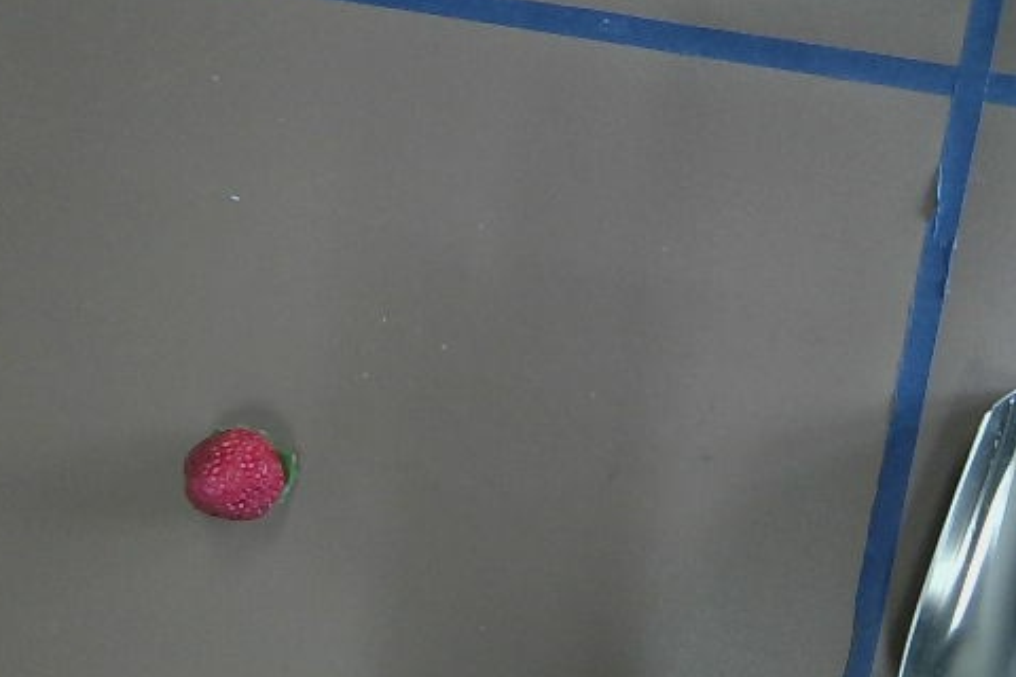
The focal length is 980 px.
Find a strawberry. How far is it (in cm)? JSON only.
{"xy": [238, 472], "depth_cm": 31.9}
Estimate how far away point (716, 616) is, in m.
0.33
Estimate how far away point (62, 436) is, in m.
0.35
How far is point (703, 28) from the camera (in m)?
0.33
